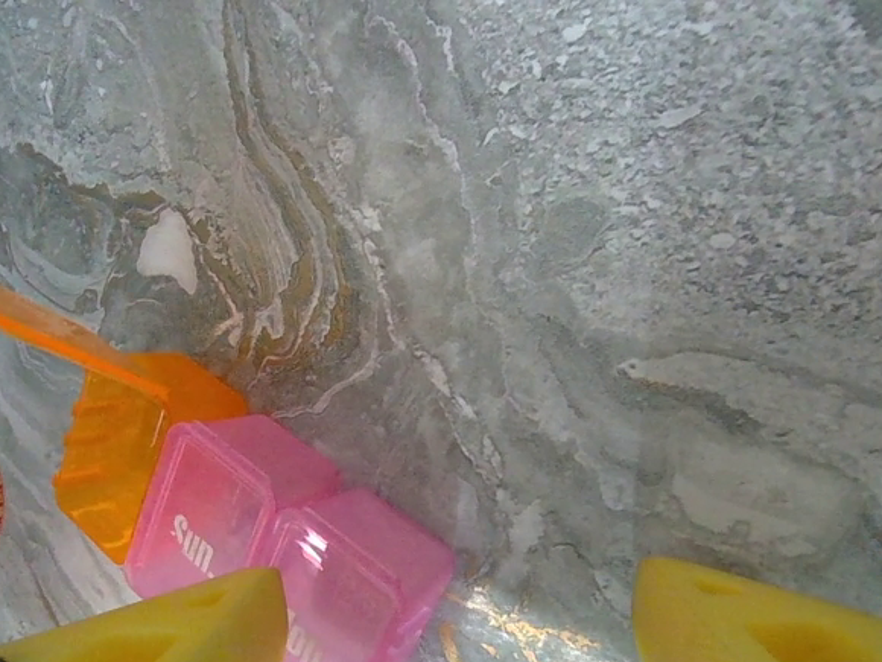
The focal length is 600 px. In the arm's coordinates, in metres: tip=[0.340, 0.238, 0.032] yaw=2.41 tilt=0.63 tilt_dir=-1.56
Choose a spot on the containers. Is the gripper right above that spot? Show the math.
Containers: at (251, 525)
Going straight down, the gripper lands at: (498, 560)
Gap right in the image ≈ -0.036 m
Gap up in the image ≈ 0.009 m
Image right, in the arm's axes = (cos(yaw), sin(yaw)) = (cos(2.41), sin(2.41)) = (-0.744, 0.668)
Image up, in the arm's axes = (-sin(yaw), cos(yaw)) = (-0.668, -0.744)
Move = gap right × image right + gap up × image up = -0.036 × (-0.744, 0.668) + 0.009 × (-0.668, -0.744) = (0.021, -0.031) m
Goal = tip + move = (0.340, 0.238) + (0.021, -0.031) = (0.361, 0.207) m
Length of the move = √(0.021² + (-0.031)²) = 0.037 m
Lined up (within 0.02 m)? 0.037 ≥ 0.02, so no
